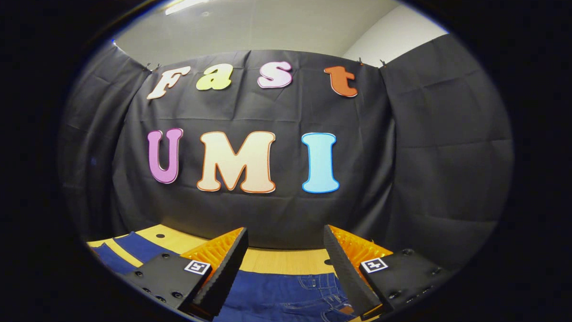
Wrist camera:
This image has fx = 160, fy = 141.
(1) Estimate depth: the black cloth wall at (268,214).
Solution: The distance between the lens and the black cloth wall at (268,214) is 59.7 centimetres.
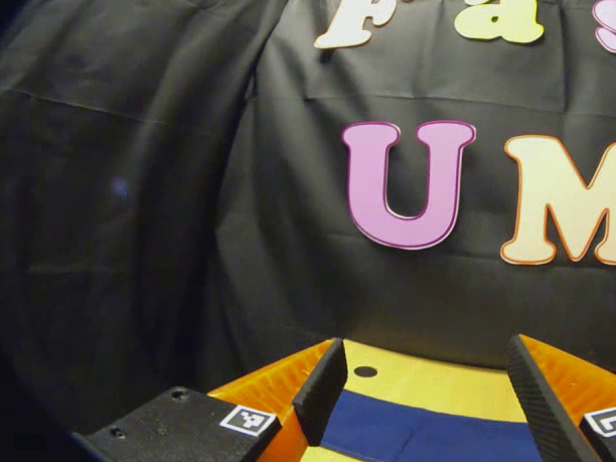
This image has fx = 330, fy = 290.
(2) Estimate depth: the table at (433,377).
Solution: The distance between the lens and the table at (433,377) is 63.1 centimetres.
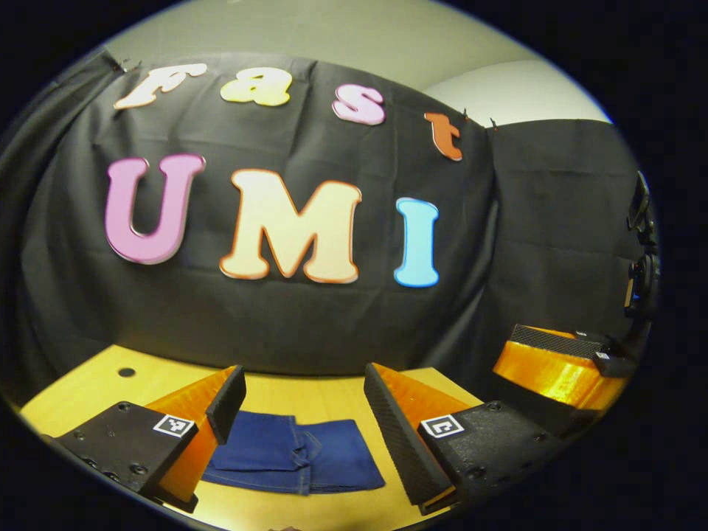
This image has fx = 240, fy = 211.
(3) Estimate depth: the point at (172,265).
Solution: The distance between the lens and the point at (172,265) is 43.0 centimetres.
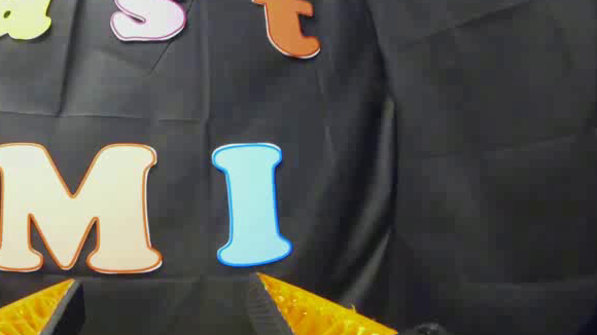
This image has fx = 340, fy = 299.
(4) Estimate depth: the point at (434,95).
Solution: The distance between the lens and the point at (434,95) is 82.0 centimetres.
